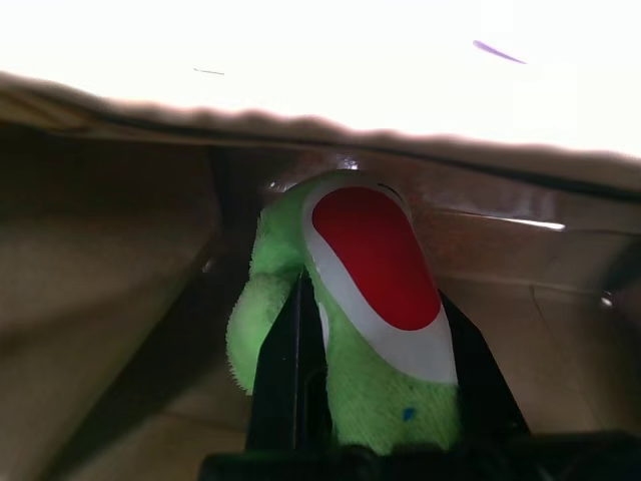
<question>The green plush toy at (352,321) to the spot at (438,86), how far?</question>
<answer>approx. 55 millimetres</answer>
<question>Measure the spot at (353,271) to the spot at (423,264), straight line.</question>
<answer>approx. 15 millimetres</answer>
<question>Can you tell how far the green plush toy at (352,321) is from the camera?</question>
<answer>approx. 70 millimetres</answer>
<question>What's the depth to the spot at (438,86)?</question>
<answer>approx. 87 millimetres</answer>
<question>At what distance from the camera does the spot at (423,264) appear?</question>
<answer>approx. 78 millimetres</answer>
